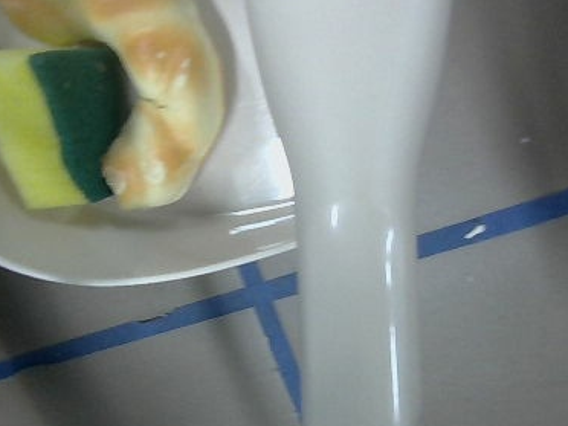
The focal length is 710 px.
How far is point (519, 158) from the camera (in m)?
0.27
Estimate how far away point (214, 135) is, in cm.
28.4
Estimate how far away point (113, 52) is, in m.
0.28
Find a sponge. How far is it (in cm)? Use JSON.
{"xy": [55, 104], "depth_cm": 25.8}
